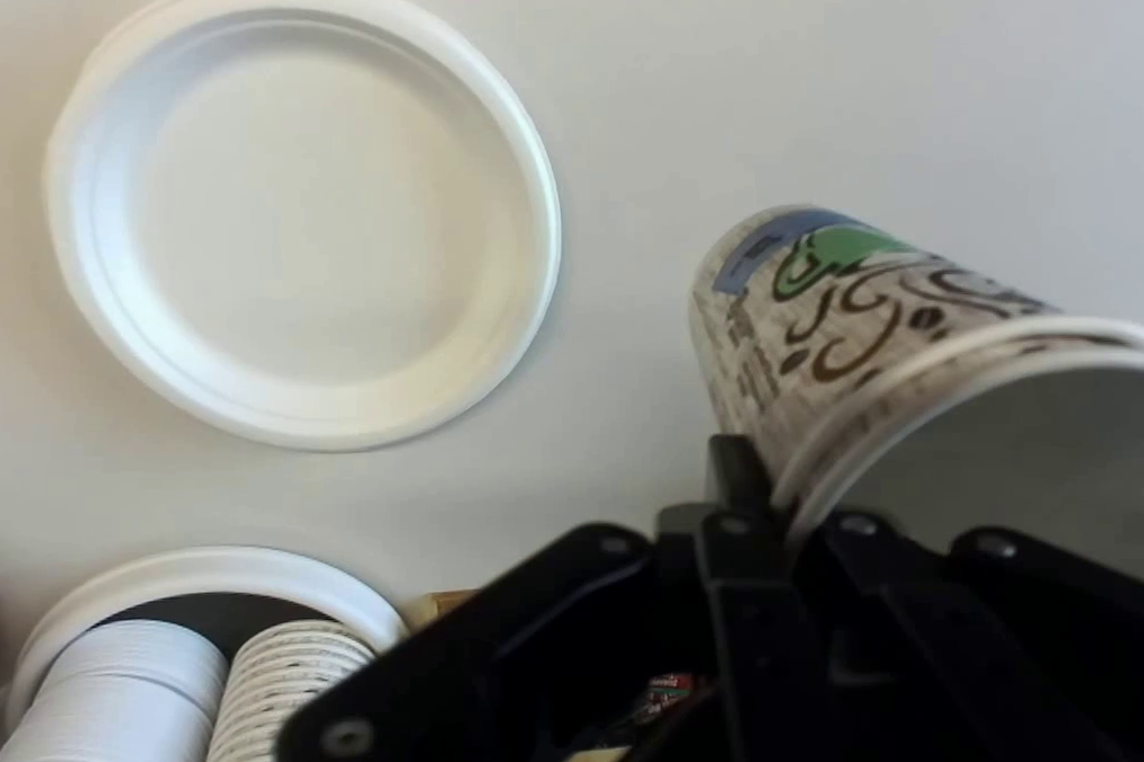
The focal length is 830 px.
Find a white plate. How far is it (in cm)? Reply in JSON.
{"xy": [301, 229], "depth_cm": 39.0}
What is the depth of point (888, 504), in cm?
19.0
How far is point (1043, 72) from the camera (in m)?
0.432
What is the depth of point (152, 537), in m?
0.451
